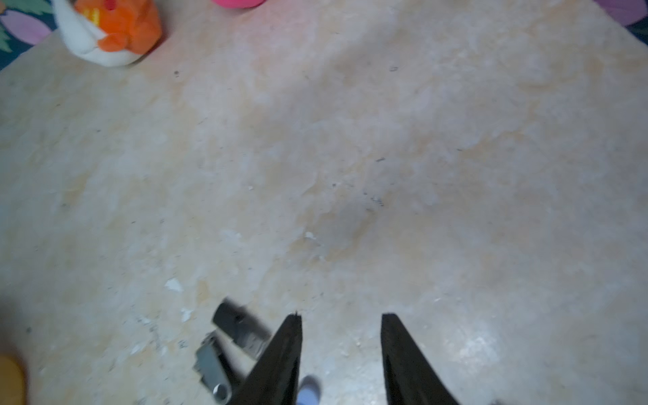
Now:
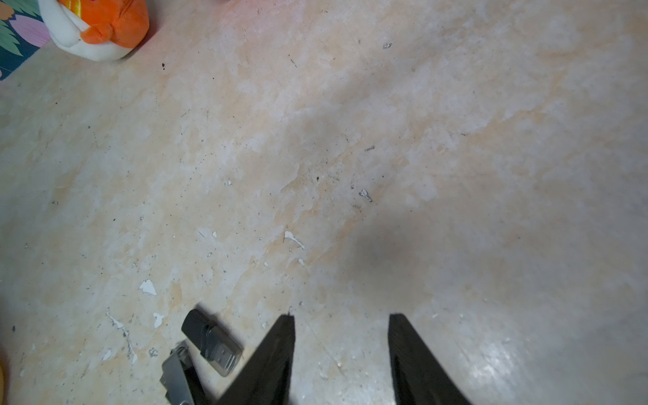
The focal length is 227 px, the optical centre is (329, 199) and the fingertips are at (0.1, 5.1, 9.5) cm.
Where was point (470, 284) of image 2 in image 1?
[465, 273]
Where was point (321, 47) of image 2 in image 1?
[333, 65]
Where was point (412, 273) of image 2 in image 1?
[418, 266]
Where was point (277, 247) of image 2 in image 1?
[299, 245]
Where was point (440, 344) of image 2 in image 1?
[441, 322]
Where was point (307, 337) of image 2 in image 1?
[329, 323]
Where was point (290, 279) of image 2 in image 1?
[312, 273]
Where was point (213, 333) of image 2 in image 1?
[244, 323]
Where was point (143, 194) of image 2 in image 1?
[162, 197]
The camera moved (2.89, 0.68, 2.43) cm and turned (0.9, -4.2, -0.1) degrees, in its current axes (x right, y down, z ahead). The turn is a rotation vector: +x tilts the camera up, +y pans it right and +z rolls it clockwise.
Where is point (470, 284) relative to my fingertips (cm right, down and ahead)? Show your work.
In image 1: (465, 273)
Lens distortion: small
Without the rotation = (465, 273) rotated by (-0.9, 4.2, 0.1) degrees = (489, 281)
Shift in x = 489 - 470 = 19 px
Pixels from centre = 489 - 329 = 160 px
Depth = (focal length × move right - pixels from centre × move ahead) / shift = (227 × 2.89 - 160 × 2.43) / 19 = (656.03 - 388.8) / 19 = 267.23 / 19 = 14.1 cm
Right of the camera ≈ 8.8 cm
Down from the camera ≈ 5.0 cm
Offset = (right, down, depth) - fingertips = (8.8, 5.0, 14.1) - (0.1, 5.1, 9.5) = (8.7, -0.1, 4.6) cm
Between the fingers? no
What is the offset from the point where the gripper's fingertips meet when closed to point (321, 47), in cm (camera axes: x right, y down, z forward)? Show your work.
In image 1: (333, 65)
Lens distortion: small
Without the rotation = (333, 65) rotated by (-0.9, 4.2, 0.1) degrees = (350, 69)
Shift in x = 350 - 321 = 29 px
Pixels from centre = 350 - 329 = 21 px
Depth = (focal length × move right - pixels from centre × move ahead) / shift = (227 × 2.89 - 21 × 2.43) / 29 = (656.03 - 51.03) / 29 = 605 / 29 = 20.9 cm
Right of the camera ≈ -0.8 cm
Down from the camera ≈ -13.1 cm
Offset = (right, down, depth) - fingertips = (-0.8, -13.1, 20.9) - (0.1, 5.1, 9.5) = (-0.9, -18.2, 11.4) cm
Between the fingers? no
